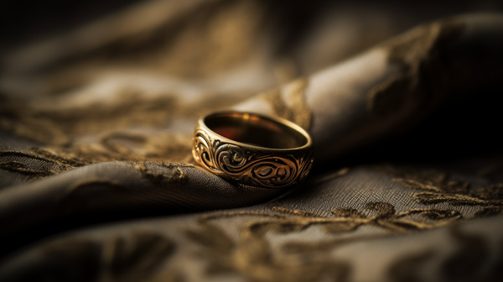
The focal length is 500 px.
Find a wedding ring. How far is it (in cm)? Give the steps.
Position in the image: (252, 148)
Endpoints: (193, 137), (312, 160)
Span in pixels = √((312 − 193)² + (160 − 137)²) = 121 px
Real span ≈ 2.1 cm
Depth = focal length × real span ÷ span in pixels = 500 × 2.1 ÷ 121 = 8.7 cm
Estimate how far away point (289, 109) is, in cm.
10.3
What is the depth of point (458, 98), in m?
0.11
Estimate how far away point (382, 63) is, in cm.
10.4
